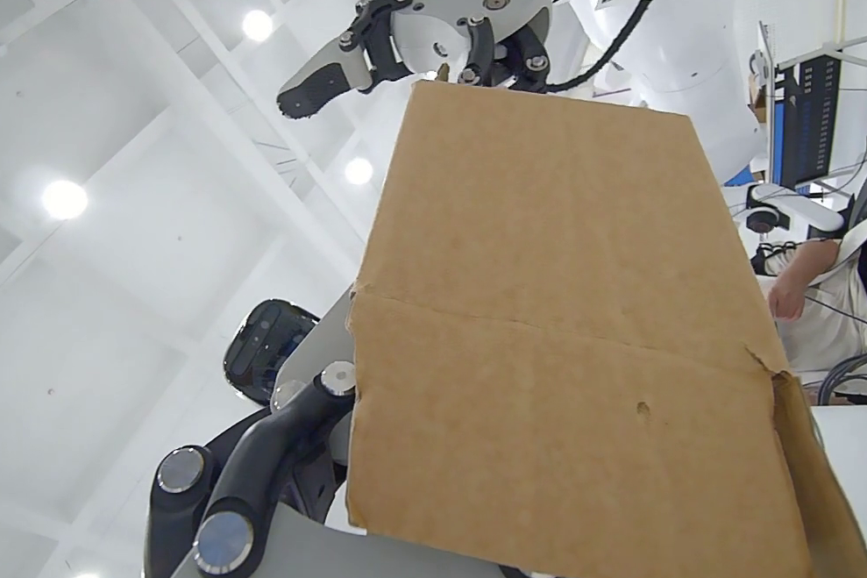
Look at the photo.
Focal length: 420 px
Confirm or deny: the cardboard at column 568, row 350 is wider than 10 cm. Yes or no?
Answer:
no
